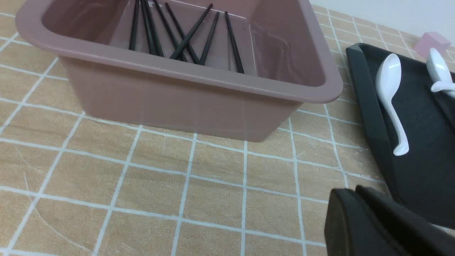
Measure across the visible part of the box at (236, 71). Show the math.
Physical size ≈ 20.3 cm
Edges: (65, 71), (338, 71)
Size in pixels = 338 - 65 = 273 px
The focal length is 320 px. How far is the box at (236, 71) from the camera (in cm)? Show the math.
Distance from the camera = focal length × physical size / size in pixels = 320 × 20.3 / 273 = 23.8 cm
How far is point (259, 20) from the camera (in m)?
0.437
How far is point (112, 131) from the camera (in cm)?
26.7
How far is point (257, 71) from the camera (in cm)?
38.4
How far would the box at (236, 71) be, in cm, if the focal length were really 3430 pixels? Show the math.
Distance from the camera = focal length × physical size / size in pixels = 3430 × 20.3 / 273 = 255.1 cm
